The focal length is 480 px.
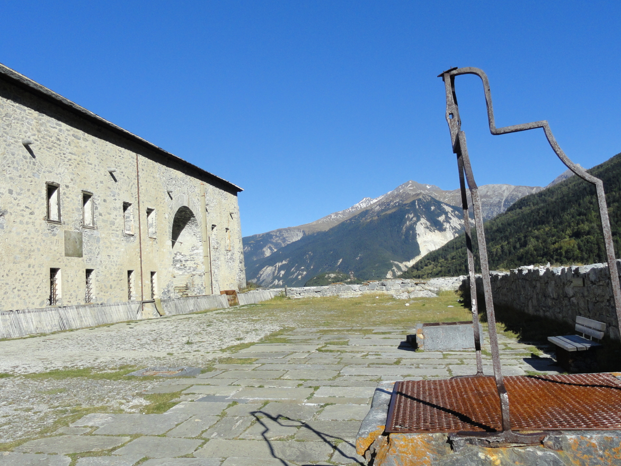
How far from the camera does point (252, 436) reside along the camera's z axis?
14.9ft

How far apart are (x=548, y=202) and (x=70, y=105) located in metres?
71.7

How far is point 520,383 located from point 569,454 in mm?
1119

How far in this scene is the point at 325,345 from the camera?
1044 cm

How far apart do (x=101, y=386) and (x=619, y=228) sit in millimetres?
42398

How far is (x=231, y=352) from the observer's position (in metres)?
9.87

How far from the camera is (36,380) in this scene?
7.28m

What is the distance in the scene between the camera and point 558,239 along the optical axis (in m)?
49.3

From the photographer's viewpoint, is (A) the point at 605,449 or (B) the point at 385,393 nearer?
(A) the point at 605,449

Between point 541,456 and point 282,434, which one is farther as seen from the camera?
point 282,434

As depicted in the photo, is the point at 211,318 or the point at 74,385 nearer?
the point at 74,385

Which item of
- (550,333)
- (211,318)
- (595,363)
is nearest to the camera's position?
(595,363)

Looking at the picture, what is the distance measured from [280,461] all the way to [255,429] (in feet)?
2.98

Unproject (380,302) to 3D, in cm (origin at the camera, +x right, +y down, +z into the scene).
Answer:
(351, 354, 2473)

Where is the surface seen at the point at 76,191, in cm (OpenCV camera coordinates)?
(-961, -169, 1923)

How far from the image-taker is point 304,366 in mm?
8122

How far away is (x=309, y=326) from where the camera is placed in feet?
48.6

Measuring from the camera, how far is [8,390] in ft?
21.5

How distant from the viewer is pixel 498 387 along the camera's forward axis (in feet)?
7.74

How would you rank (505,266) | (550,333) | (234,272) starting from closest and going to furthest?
(550,333), (234,272), (505,266)

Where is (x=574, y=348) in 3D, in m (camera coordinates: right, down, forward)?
(3.40, 1.49, 6.48)

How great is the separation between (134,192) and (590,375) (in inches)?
901

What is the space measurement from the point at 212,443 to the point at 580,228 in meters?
50.4
